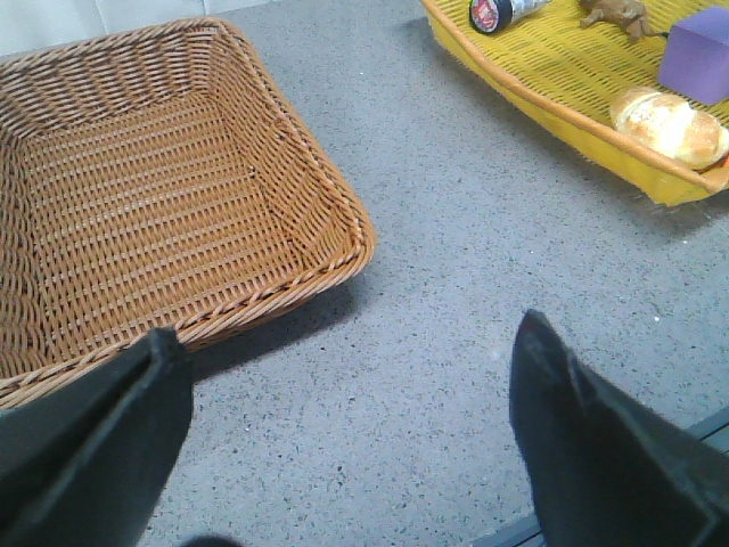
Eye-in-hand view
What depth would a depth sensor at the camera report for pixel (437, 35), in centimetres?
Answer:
57.0 cm
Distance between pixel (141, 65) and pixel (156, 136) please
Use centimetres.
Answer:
7.0 cm
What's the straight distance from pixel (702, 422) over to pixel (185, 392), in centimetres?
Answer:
33.1 cm
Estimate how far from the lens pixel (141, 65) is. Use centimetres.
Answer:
50.5 cm
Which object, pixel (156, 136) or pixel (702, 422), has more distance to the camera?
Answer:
Pixel (156, 136)
